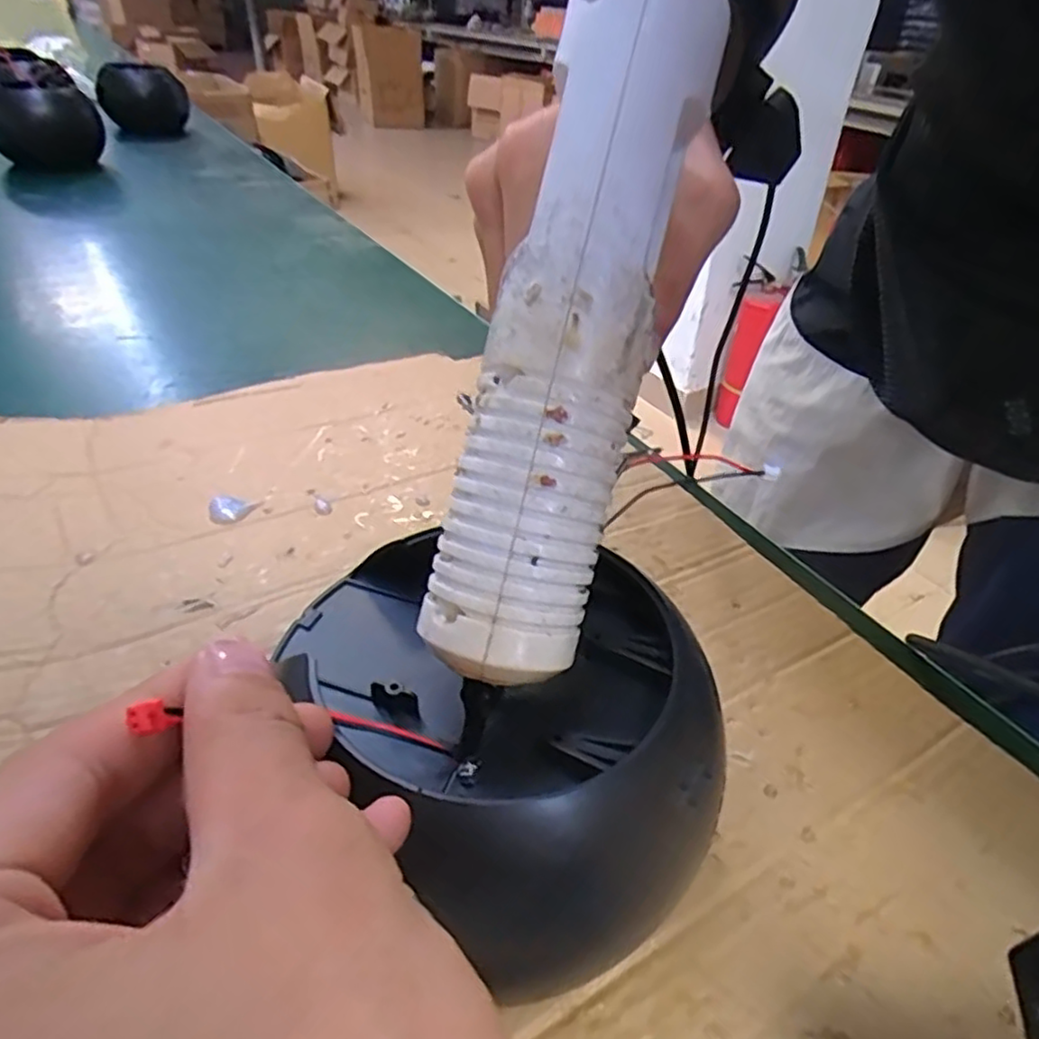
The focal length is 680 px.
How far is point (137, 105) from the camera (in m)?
1.07
